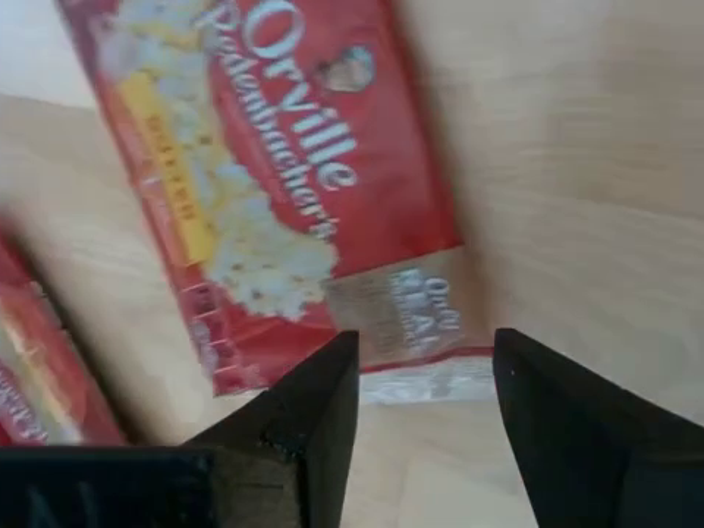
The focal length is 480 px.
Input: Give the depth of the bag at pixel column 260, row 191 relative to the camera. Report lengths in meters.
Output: 0.140
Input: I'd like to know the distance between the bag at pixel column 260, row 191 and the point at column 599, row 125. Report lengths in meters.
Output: 0.090
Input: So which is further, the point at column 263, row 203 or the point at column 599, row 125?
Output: point at column 263, row 203
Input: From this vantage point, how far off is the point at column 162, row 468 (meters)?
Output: 0.035
